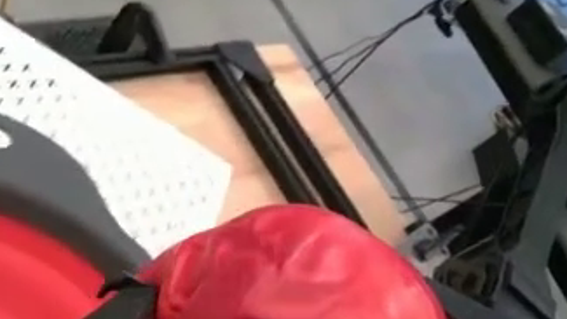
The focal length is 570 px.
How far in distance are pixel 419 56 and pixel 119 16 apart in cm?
293.5

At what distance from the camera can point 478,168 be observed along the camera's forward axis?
9.848 ft

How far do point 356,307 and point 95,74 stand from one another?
0.481 m

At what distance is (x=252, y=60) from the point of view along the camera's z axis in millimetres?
673

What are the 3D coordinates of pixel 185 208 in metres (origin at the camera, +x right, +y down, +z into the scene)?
(-0.059, 0.029, 0.331)

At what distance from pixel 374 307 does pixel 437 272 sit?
1.694 ft

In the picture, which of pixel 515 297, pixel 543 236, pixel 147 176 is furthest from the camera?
pixel 543 236

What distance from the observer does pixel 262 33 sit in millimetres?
2464

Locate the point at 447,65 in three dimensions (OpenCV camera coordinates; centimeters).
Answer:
(97.2, -55.9, 352.9)

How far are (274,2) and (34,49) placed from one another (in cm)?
245.4

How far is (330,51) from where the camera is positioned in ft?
9.014

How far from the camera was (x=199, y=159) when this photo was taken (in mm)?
360

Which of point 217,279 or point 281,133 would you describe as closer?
point 217,279

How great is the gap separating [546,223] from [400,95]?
95.28 inches

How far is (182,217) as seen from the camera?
32.6 cm

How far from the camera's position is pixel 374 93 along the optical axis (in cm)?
277.1

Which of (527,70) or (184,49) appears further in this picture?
(527,70)

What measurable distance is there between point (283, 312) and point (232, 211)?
47.6cm

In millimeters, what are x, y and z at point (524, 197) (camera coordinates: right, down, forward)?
(238, 39, 582)

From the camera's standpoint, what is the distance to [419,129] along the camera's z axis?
286.1 cm

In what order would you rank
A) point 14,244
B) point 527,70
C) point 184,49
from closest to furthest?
point 14,244, point 184,49, point 527,70

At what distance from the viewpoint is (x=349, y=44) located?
2.910 meters

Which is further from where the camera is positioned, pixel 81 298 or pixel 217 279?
pixel 81 298
